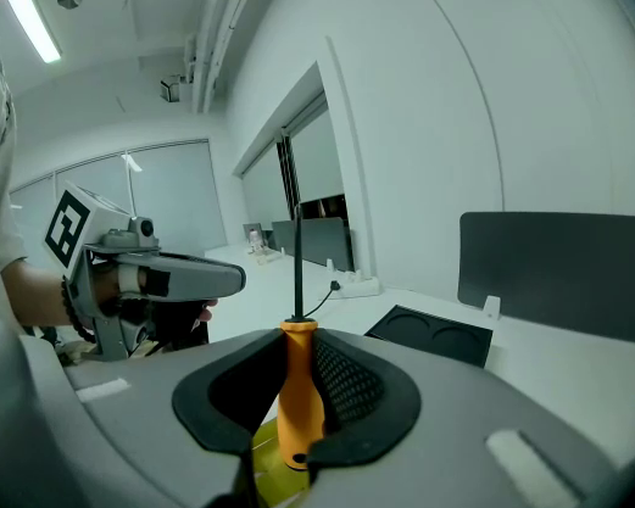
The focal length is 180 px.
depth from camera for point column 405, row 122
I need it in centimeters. 49.3
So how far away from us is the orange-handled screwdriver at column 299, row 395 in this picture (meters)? 0.107
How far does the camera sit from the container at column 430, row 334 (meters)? 0.294
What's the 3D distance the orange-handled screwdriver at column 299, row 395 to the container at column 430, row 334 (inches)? 11.3
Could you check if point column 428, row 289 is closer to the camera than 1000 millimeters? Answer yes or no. yes
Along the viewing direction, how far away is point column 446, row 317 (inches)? 16.5
